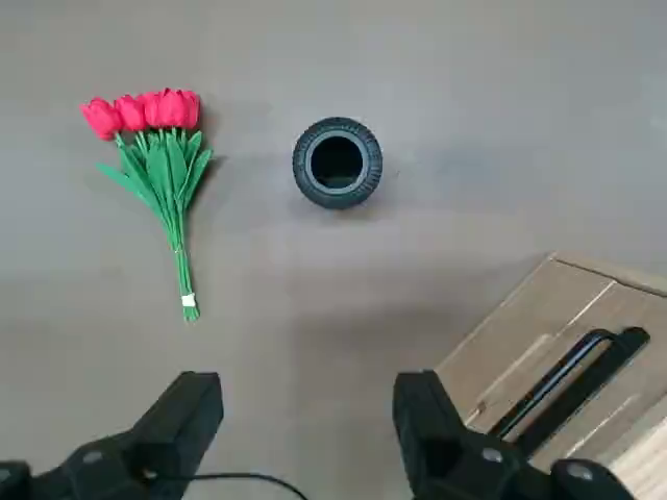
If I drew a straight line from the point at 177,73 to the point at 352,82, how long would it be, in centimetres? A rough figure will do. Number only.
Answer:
26
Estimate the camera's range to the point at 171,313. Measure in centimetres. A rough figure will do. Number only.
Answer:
64
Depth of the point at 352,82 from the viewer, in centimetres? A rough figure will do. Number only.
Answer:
58
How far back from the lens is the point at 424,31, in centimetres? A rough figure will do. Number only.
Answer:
57
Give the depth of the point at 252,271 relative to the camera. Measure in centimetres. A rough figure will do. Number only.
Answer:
62
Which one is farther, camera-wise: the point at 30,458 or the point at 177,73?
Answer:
point at 30,458
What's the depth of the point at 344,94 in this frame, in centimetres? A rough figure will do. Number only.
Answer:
58
